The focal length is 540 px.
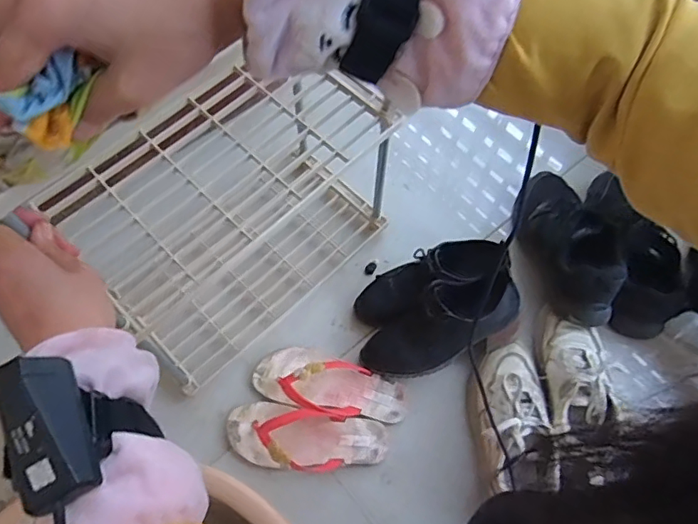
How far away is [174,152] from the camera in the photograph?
0.658 metres

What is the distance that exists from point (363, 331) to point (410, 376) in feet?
0.380

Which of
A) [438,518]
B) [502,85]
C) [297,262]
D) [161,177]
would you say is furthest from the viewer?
[297,262]

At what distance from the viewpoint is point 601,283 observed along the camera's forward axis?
2.477 ft

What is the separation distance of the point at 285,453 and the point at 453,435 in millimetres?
242

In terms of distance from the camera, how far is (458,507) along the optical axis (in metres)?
0.742

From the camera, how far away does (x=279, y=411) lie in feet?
2.598

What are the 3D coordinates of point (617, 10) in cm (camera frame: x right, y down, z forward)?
(12.2, -11.4, 24.4)

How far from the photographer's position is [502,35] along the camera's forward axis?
250 mm

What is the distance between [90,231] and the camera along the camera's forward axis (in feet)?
2.049

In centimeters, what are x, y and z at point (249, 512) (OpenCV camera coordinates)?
(-8.4, 21.2, 45.4)

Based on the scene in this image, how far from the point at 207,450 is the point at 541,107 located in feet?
2.162

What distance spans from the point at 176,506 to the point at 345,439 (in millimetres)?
512

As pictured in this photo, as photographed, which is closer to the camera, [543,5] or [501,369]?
[543,5]

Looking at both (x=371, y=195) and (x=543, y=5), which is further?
(x=371, y=195)

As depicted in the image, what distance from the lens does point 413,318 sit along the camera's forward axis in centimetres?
74.8

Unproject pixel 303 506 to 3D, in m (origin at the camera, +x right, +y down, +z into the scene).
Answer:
(-0.062, 0.335, 0.736)

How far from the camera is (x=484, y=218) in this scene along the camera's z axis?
91.4 centimetres

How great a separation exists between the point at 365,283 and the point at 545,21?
66.4 centimetres

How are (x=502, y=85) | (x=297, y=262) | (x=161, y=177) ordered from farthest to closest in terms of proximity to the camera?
1. (x=297, y=262)
2. (x=161, y=177)
3. (x=502, y=85)

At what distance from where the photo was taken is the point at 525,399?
2.451 ft

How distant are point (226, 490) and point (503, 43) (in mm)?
404
